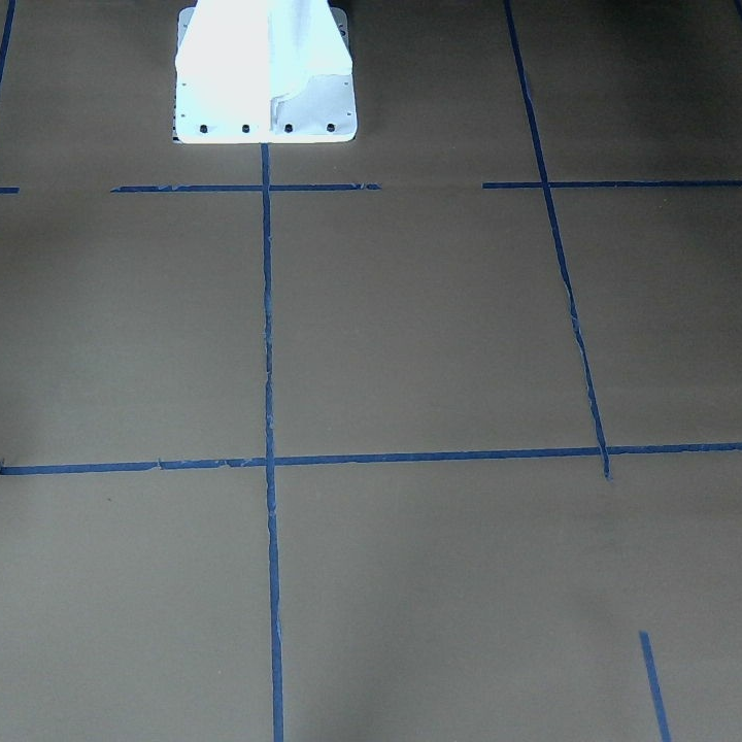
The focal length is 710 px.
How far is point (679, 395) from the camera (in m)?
0.889
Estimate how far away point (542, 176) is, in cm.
102.5
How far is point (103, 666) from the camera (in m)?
0.738
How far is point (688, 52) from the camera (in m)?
1.137
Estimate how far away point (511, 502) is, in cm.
82.7
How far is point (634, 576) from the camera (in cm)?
79.9
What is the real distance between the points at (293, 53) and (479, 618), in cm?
77.3
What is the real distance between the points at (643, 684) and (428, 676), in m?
0.227
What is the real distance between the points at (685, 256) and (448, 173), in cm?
34.5
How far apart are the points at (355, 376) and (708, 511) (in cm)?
44.5
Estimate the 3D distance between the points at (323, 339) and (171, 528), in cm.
29.5
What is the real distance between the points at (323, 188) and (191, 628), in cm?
60.6
